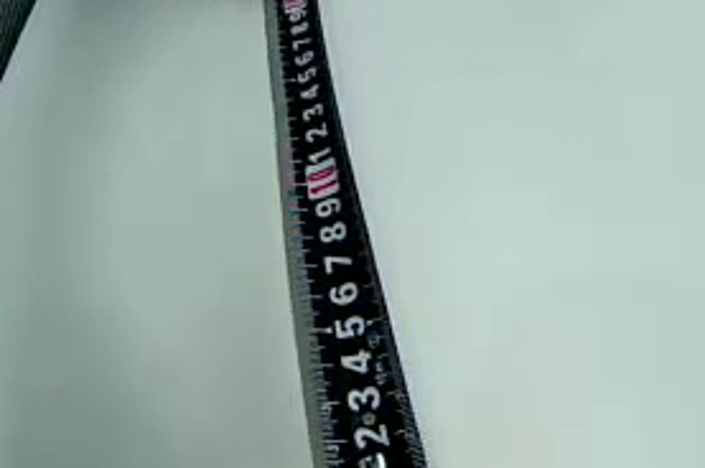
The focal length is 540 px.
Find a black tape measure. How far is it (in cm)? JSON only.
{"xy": [362, 415], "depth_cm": 13.1}
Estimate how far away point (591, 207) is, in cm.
17.1
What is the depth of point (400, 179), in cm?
17.9
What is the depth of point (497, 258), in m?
0.163
